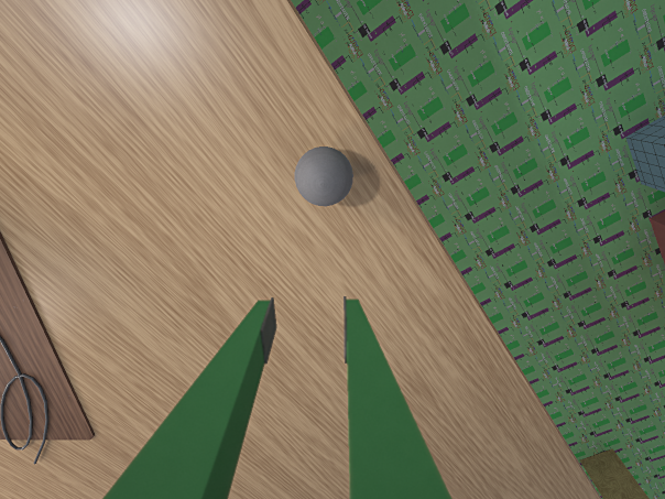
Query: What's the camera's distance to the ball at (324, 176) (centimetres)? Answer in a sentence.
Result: The ball at (324, 176) has a depth from the camera of 22.9 centimetres.
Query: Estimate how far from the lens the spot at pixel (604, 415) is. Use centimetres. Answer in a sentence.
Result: From the viewpoint of this photo, the spot at pixel (604, 415) is 160.0 centimetres away.
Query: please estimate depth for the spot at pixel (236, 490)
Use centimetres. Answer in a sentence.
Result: Seen from the camera, the spot at pixel (236, 490) lies at a depth of 45.9 centimetres.
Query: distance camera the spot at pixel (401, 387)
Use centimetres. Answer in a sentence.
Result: The image puts the spot at pixel (401, 387) at a depth of 36.8 centimetres.
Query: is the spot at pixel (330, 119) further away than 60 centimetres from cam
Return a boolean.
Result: False
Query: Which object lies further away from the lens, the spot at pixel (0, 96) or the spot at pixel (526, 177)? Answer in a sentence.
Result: Of the spot at pixel (0, 96) and the spot at pixel (526, 177), the one with the larger depth is the spot at pixel (526, 177).
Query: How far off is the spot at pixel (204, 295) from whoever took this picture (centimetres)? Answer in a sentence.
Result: The estimated depth of the spot at pixel (204, 295) from the camera is 32.5 centimetres.
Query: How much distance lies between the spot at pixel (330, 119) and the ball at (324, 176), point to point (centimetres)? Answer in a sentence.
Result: The real-world distance between the spot at pixel (330, 119) and the ball at (324, 176) is approximately 5.3 centimetres.
